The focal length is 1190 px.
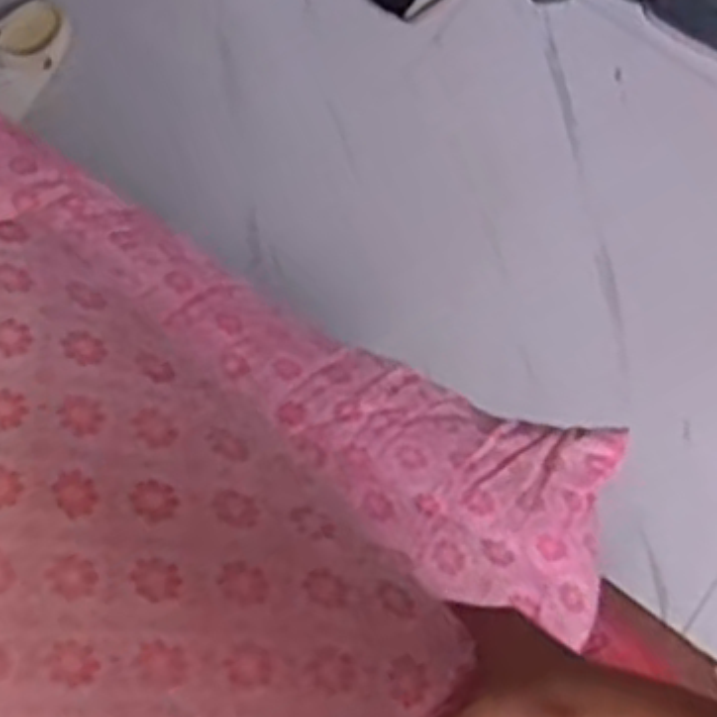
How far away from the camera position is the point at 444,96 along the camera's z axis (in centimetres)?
150.5

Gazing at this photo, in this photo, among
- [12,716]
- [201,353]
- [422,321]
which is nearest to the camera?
[12,716]

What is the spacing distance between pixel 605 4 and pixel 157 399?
44.82 inches

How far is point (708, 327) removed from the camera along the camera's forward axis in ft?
4.83

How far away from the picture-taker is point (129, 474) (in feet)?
1.89

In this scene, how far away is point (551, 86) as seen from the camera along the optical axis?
151.7cm

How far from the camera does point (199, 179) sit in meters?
1.50

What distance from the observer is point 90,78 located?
148.1 cm

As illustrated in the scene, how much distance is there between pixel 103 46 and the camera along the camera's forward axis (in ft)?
4.88

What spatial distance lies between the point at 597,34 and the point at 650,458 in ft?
1.78

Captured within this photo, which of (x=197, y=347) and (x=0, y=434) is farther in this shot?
(x=197, y=347)

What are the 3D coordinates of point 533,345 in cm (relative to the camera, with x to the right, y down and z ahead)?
(20.7, -1.7, 143.5)

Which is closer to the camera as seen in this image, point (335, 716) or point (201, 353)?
point (335, 716)

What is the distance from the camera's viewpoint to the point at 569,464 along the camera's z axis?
36.54 inches

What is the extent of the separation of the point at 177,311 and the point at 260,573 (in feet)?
1.20

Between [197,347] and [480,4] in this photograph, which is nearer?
[197,347]

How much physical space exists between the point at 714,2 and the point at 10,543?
1.28 meters

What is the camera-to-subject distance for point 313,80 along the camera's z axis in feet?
4.95

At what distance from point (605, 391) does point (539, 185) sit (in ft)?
0.87

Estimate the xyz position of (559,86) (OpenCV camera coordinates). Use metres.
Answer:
(0.256, -0.348, 1.519)

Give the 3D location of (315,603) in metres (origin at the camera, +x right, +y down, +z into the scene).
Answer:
(-0.021, 0.115, 0.573)

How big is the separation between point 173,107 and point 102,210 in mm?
606

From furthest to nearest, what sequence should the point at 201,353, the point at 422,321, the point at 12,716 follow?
the point at 422,321 > the point at 201,353 > the point at 12,716
